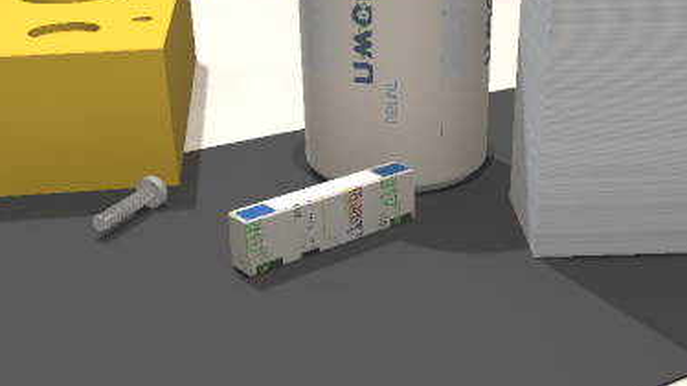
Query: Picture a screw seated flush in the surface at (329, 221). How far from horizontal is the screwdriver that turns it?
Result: 0 deg.
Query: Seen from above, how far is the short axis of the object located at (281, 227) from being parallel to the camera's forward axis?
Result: 37 deg.
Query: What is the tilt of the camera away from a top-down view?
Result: 68 deg.
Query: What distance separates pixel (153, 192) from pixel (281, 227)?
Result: 7.3cm.
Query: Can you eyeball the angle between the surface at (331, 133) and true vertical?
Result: 0 deg.
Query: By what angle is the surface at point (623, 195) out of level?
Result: 90 deg.
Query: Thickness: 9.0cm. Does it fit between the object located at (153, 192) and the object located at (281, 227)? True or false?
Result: False.
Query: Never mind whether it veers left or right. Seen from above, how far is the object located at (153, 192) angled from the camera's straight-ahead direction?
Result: 26 deg.
